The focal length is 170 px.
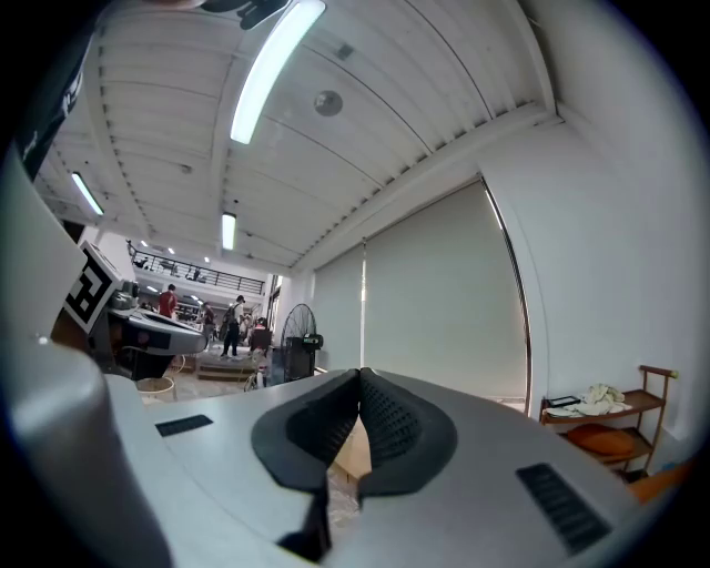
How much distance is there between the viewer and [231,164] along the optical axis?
5.468 ft

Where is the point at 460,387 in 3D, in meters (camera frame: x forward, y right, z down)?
(1.228, 0.903, 0.955)

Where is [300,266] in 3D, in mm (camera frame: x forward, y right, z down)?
(4416, -1635, -398)

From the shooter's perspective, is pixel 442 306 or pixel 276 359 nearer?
pixel 442 306

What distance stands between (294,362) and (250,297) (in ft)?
13.548

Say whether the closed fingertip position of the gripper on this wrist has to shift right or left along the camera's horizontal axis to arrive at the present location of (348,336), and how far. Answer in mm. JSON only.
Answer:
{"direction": "left", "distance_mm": 174}

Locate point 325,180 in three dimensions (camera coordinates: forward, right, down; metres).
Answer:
(2.126, -0.484, -1.419)

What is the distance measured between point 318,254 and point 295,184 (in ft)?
5.521

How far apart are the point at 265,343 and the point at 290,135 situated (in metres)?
4.887

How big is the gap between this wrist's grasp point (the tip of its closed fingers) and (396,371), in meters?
2.000

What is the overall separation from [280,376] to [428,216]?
398.3 centimetres

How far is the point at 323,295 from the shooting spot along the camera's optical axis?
363.2cm

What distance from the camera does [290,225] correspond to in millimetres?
3072

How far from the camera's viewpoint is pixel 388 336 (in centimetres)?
201.0

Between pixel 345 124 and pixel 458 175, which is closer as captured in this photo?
pixel 345 124

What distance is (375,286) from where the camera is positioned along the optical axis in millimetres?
2407

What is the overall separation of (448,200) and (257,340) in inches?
213.34

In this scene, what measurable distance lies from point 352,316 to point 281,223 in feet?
7.273

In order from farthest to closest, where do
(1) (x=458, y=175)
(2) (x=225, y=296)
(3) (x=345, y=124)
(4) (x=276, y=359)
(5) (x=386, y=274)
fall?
1. (2) (x=225, y=296)
2. (4) (x=276, y=359)
3. (5) (x=386, y=274)
4. (1) (x=458, y=175)
5. (3) (x=345, y=124)

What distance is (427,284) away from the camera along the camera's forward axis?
177.1 cm

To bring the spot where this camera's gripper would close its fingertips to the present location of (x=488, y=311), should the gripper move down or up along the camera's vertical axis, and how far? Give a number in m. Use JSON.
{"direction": "down", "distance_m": 0.205}

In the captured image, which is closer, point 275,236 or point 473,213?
point 473,213

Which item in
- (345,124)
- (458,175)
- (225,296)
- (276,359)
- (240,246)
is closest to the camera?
(345,124)

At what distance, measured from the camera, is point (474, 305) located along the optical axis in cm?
134.3

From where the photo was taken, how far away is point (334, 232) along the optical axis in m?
3.107

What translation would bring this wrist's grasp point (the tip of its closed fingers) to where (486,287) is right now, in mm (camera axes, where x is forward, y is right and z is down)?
(1184, 1128, 5)

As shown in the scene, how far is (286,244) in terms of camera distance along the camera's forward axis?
3730mm
